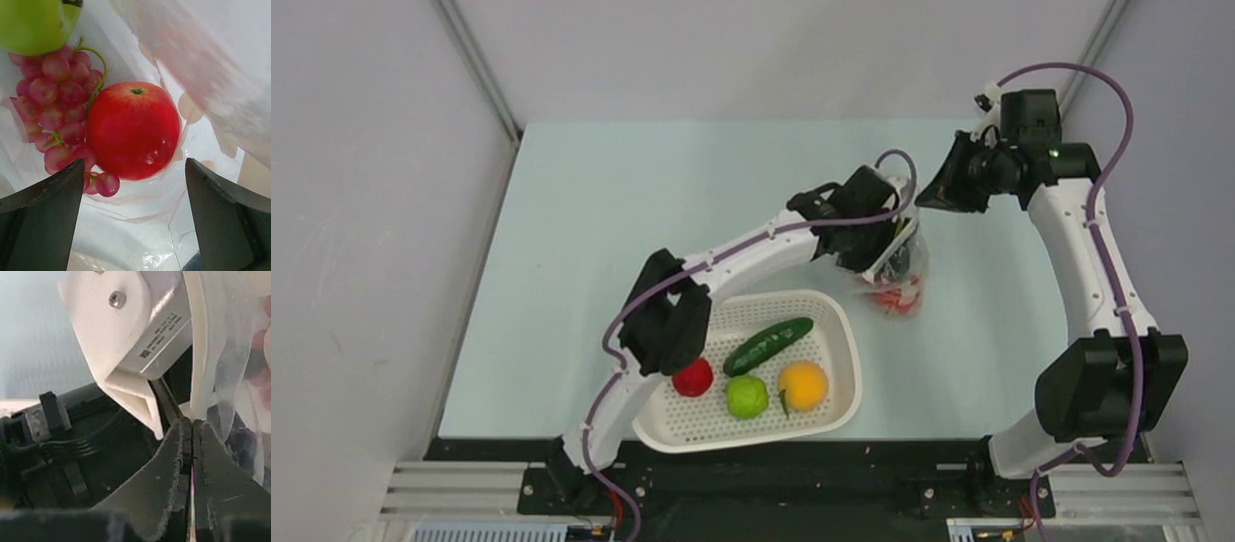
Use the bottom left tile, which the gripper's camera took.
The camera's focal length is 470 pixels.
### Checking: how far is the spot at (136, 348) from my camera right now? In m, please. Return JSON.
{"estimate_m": 0.177}

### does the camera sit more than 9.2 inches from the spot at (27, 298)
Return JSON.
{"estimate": true}

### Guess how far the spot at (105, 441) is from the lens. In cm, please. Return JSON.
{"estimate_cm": 22.7}

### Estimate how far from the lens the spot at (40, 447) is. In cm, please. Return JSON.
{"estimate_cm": 22.3}

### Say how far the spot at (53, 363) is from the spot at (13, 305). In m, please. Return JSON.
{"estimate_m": 0.088}

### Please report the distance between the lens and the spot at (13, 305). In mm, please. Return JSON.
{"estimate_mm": 576}

